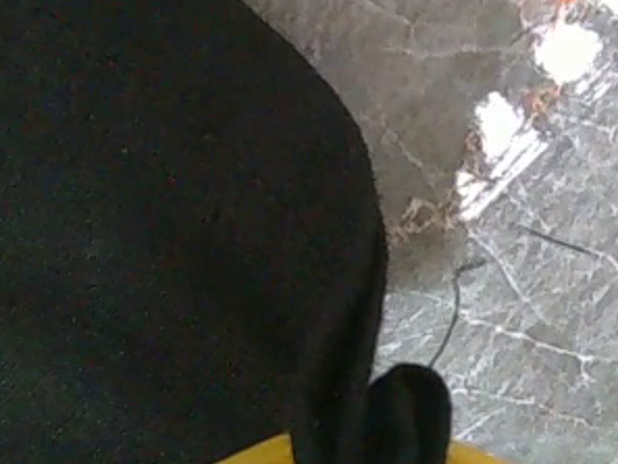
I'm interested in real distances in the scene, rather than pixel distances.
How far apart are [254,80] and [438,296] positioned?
3.9 centimetres

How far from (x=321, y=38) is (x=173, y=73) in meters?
0.017

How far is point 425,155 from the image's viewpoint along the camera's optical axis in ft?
0.326

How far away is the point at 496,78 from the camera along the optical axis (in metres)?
0.094

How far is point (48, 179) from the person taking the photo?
0.319ft

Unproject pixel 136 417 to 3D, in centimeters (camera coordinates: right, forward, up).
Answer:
(-2.3, 11.3, -2.4)

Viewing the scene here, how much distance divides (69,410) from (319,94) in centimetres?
5.4

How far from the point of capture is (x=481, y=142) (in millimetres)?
99

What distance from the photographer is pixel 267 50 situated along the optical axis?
0.297ft

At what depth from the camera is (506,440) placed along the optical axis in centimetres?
12.2

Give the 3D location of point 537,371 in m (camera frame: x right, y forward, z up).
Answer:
(0.033, 0.116, -0.020)

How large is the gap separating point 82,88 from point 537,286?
0.208 feet

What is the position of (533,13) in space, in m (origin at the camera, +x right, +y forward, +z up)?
(0.026, 0.090, 0.025)

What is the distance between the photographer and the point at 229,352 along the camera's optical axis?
0.108 m

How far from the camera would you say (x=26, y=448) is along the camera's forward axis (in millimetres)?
115

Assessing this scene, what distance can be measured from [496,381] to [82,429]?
57 mm

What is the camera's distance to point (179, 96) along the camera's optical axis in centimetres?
9.3

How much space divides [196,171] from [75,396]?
0.036 m
